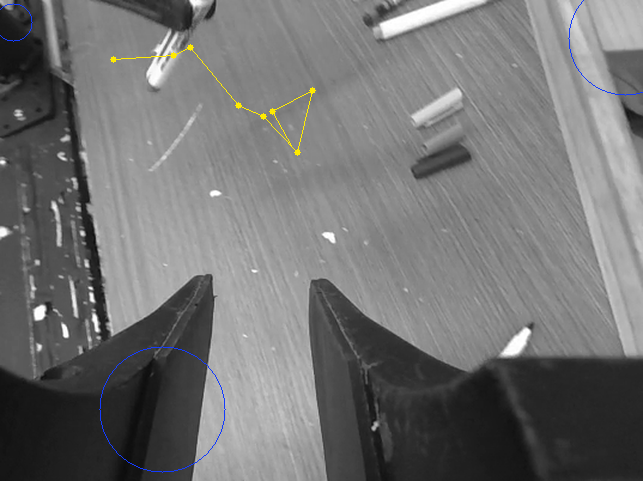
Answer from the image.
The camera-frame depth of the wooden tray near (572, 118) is 0.312 m.
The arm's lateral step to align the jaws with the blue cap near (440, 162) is 0.129 m right.
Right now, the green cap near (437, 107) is 0.271 m from the gripper tips.
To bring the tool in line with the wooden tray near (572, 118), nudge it right.
